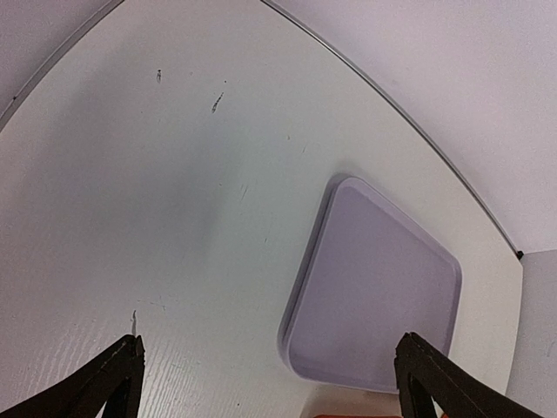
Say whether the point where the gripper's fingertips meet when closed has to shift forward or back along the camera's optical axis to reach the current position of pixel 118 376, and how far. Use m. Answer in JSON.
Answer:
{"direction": "back", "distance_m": 0.019}

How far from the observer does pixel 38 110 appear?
0.613 ft

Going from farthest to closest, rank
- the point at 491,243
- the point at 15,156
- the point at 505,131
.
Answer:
1. the point at 491,243
2. the point at 505,131
3. the point at 15,156

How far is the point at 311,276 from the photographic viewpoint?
0.28 meters

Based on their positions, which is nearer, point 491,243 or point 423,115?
point 423,115

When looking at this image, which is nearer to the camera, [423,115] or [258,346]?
[258,346]

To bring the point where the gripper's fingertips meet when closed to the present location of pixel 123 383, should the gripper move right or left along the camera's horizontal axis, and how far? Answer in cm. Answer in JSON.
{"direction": "left", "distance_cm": 4.9}

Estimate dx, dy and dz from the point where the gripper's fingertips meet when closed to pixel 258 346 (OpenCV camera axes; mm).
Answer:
(-10, 72, 147)

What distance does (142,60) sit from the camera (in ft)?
0.79

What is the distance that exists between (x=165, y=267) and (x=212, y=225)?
0.176 ft

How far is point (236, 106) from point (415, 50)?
0.28m

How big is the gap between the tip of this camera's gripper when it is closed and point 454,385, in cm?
6.1

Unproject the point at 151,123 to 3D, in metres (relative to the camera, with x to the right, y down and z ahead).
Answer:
(-0.102, -0.070, 0.236)

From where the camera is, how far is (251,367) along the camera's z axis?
0.763 feet

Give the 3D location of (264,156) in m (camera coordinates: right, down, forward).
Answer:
(-0.006, -0.046, 0.285)

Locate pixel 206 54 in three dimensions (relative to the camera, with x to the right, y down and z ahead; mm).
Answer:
(-66, -156, 278)

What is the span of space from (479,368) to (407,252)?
0.38 m

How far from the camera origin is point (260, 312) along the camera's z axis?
9.77 inches

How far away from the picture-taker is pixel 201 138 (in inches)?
10.08

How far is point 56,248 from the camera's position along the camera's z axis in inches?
7.04

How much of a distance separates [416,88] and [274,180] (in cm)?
31.4

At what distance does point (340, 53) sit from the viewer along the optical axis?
0.41 metres

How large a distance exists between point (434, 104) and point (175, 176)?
0.43 m

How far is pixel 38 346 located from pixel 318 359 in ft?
0.82

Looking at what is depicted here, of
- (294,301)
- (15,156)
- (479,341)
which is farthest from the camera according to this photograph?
(479,341)

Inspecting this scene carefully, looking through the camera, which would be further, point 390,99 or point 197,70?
point 390,99

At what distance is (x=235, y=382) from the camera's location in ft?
0.73
